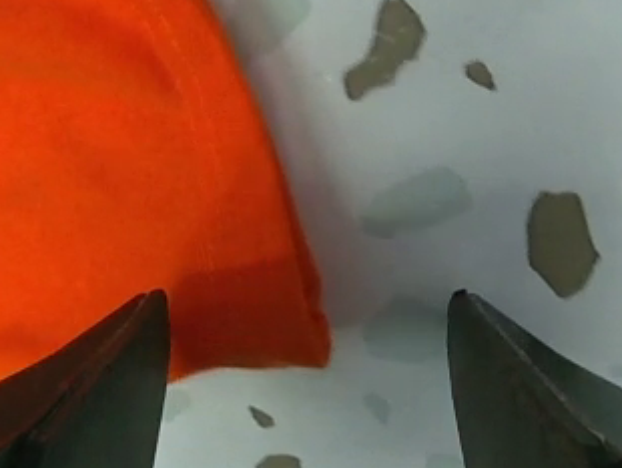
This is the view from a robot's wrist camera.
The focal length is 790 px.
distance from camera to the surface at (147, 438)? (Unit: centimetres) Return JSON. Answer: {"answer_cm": 13.0}
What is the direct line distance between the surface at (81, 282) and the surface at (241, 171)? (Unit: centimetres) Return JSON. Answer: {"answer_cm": 4.3}
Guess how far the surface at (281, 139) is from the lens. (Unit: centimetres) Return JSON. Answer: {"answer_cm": 14.8}
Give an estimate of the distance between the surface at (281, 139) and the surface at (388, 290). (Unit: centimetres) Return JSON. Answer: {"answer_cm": 3.6}
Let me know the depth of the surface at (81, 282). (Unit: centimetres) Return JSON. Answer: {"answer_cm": 16.3}
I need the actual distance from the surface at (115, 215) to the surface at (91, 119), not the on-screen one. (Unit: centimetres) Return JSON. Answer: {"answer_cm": 2.0}
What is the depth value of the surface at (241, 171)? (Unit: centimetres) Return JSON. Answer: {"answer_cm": 14.8}
